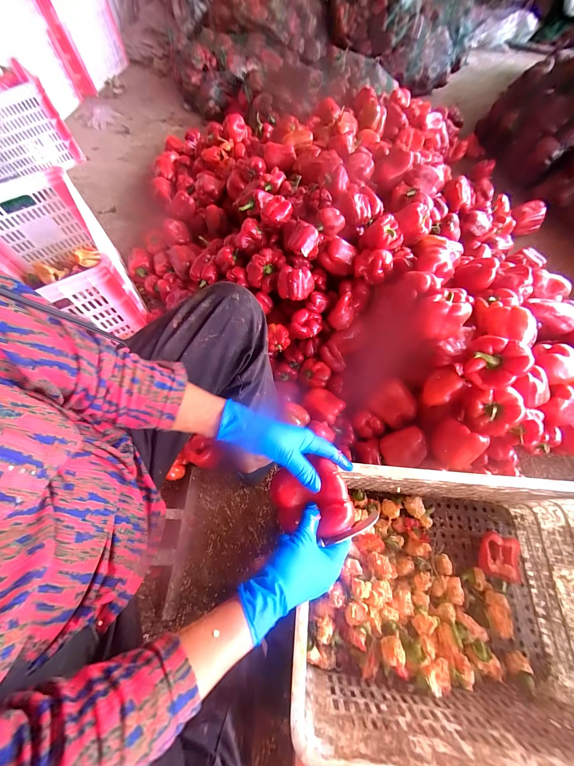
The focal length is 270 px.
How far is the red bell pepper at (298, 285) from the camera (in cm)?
70.0
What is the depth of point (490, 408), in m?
0.531
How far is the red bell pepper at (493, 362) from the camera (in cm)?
53.6
